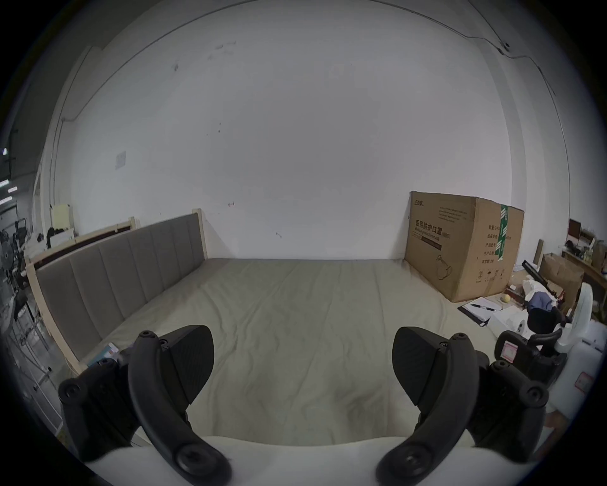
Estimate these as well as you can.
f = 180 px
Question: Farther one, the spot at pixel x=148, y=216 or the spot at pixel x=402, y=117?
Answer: The spot at pixel x=148, y=216 is the more distant one.

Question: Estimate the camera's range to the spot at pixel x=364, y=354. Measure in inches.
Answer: Close to 18 inches.

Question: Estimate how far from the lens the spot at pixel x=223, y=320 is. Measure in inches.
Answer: About 23 inches from the camera.

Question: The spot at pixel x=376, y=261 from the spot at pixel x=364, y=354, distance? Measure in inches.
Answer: Roughly 32 inches.

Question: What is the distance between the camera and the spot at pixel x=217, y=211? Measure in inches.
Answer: Maybe 47 inches.

